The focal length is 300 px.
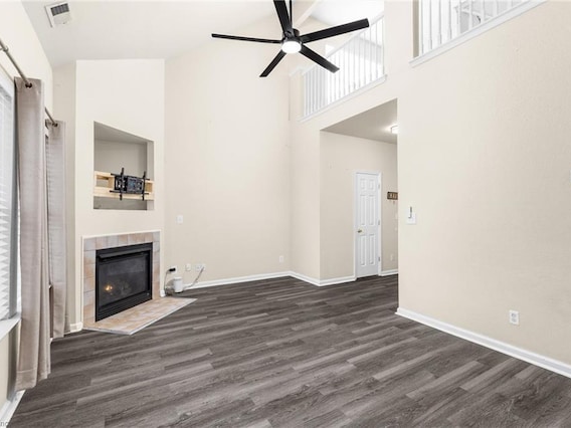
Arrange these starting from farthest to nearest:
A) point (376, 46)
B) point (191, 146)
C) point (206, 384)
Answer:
point (191, 146), point (376, 46), point (206, 384)

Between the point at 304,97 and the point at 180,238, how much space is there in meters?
3.38

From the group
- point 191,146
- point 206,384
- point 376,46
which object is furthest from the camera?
point 191,146

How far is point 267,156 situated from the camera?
566 centimetres

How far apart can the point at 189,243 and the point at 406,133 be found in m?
3.64

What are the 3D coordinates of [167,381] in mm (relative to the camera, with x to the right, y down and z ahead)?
(-876, 1245, 2242)

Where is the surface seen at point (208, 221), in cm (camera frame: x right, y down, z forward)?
(-130, 13, 510)

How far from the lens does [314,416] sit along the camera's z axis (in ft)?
5.94

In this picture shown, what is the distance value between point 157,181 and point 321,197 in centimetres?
257

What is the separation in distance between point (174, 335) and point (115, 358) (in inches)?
22.5

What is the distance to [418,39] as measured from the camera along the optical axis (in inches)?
135

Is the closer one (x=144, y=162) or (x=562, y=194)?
(x=562, y=194)

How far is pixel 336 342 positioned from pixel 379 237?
328cm

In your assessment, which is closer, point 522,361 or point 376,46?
point 522,361

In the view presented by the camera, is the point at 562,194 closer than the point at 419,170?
Yes

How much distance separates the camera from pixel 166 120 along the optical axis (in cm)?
469

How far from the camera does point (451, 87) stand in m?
3.00

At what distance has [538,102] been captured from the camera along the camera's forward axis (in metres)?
2.37

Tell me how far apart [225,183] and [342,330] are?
3.22m

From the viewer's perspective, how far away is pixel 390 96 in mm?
3676

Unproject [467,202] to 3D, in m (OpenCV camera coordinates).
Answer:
(1.82, -0.12, 2.89)

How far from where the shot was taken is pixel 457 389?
205 cm

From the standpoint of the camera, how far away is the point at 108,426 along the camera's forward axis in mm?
1776
